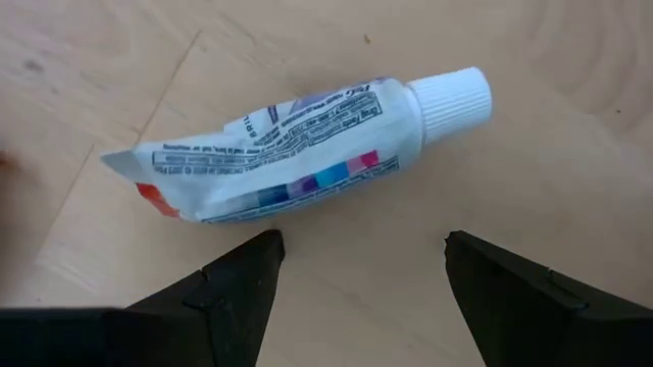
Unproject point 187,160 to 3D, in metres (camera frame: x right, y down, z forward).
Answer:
(-0.035, -0.006, 0.081)

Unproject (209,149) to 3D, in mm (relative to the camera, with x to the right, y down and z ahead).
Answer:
(-30, -9, 83)

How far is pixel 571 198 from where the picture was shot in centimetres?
11.1

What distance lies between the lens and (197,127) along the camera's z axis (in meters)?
0.09

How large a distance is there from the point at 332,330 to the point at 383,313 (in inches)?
0.71

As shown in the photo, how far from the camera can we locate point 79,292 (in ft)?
0.32

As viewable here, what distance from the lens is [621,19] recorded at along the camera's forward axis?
10.1cm

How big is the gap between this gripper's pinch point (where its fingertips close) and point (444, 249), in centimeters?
2.8

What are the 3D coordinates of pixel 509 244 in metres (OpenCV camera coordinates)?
(0.061, 0.020, 0.111)

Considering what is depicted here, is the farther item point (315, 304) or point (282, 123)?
point (315, 304)

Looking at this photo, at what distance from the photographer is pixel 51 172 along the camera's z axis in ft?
0.30

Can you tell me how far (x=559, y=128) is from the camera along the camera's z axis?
0.347ft

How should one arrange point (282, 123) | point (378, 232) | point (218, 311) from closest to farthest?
1. point (218, 311)
2. point (282, 123)
3. point (378, 232)

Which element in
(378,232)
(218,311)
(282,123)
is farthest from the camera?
(378,232)

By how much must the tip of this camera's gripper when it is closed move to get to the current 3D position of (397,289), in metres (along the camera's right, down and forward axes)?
(0.012, 0.016, 0.001)

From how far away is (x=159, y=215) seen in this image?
0.10 m

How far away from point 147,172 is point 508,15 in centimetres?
11.0

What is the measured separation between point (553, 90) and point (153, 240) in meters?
0.13

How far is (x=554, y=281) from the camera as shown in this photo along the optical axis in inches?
2.68

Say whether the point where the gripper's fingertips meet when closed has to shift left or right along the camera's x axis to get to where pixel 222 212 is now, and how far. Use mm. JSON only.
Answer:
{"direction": "left", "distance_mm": 37}

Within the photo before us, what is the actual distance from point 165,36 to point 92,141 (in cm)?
3.6

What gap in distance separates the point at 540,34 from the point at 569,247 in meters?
0.07

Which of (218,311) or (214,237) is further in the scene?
(214,237)

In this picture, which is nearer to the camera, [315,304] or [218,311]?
[218,311]

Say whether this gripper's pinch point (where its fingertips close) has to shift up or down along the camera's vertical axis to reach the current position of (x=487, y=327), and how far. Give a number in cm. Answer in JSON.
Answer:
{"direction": "down", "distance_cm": 1.7}

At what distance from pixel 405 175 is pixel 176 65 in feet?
0.24

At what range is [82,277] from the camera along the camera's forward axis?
3.80 inches
